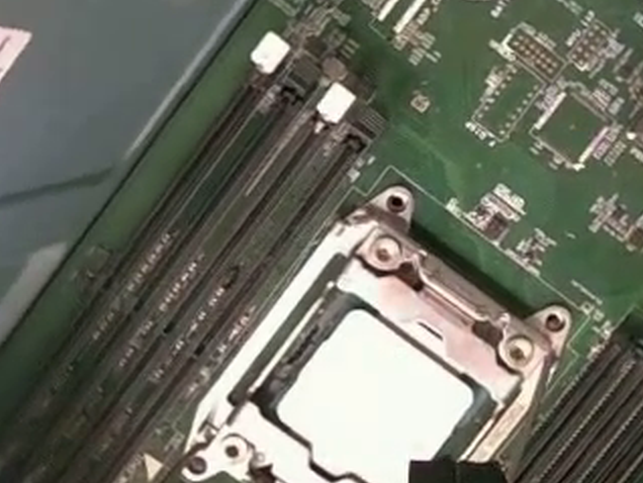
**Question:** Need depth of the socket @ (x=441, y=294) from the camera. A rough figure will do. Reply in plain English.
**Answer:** Along the camera's viewing axis, the socket @ (x=441, y=294) is 0.22 metres out.

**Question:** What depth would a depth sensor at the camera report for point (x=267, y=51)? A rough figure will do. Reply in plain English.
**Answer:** In camera coordinates, point (x=267, y=51) has a depth of 0.20 metres.

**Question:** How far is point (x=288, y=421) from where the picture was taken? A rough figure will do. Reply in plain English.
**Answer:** In this image, the depth of point (x=288, y=421) is roughly 0.23 metres.

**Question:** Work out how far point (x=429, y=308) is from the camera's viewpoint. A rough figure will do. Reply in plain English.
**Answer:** The distance from the camera to point (x=429, y=308) is 0.22 metres.

